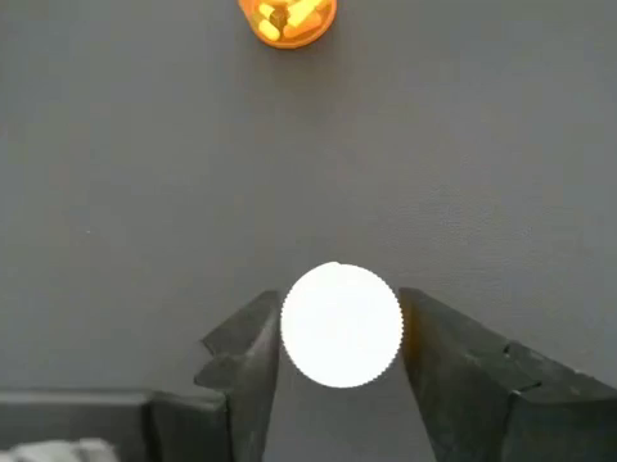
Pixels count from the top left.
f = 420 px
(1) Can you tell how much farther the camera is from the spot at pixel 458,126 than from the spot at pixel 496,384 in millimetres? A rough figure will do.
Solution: 98
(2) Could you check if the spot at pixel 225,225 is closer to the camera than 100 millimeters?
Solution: No.
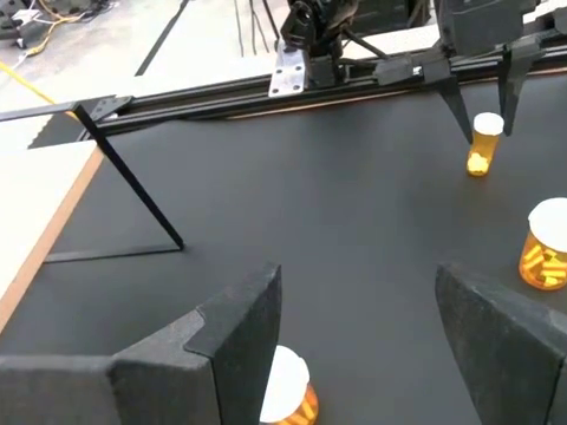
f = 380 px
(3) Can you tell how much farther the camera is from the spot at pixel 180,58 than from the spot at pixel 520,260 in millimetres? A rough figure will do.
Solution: 2438
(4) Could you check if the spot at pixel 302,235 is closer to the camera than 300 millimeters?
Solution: No.
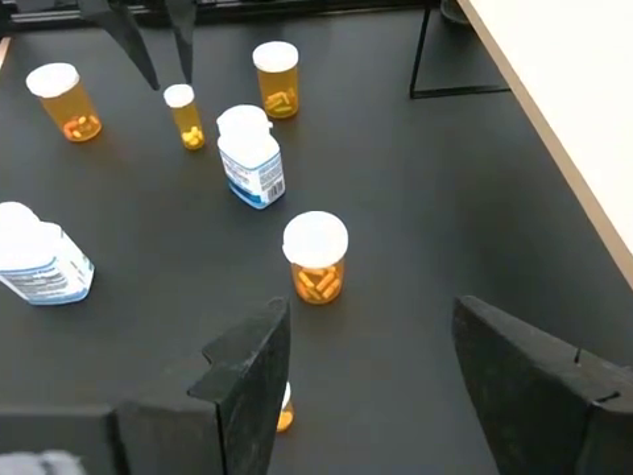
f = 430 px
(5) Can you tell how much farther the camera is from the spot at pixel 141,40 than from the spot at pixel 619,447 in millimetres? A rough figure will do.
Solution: 323
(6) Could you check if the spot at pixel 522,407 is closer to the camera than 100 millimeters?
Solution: Yes.
